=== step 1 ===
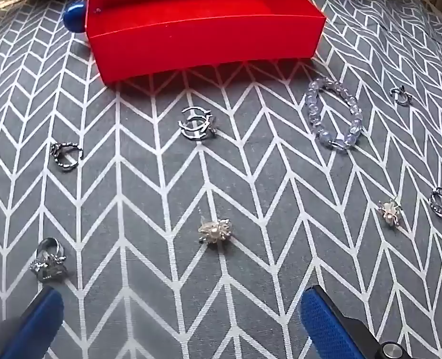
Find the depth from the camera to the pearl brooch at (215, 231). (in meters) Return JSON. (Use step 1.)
{"answer_m": 0.16}

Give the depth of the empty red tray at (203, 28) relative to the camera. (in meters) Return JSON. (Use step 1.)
{"answer_m": 0.21}

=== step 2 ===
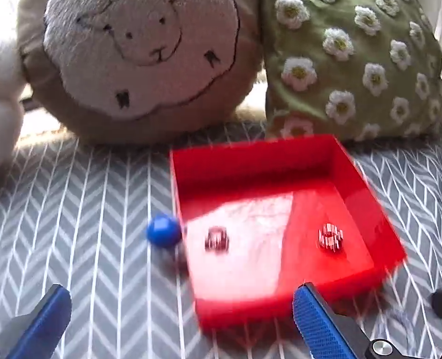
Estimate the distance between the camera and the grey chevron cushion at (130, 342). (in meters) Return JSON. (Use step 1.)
{"answer_m": 0.13}

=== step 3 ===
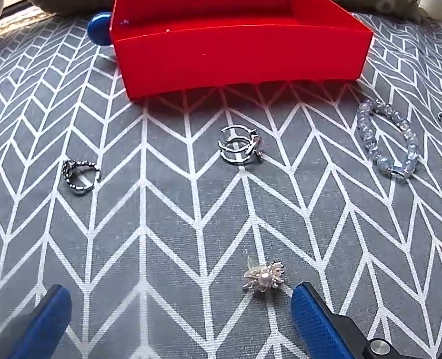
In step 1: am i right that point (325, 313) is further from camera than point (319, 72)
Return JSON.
{"answer": false}

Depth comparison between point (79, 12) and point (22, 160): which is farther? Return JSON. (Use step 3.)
{"answer": "point (79, 12)"}

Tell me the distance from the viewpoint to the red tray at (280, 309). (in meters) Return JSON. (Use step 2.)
{"answer_m": 0.23}

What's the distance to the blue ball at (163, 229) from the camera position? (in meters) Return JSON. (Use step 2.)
{"answer_m": 0.25}

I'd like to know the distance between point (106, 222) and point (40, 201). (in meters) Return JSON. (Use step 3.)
{"answer_m": 0.05}

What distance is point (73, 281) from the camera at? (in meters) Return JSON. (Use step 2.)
{"answer_m": 0.26}

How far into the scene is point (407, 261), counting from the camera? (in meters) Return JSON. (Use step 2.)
{"answer_m": 0.28}

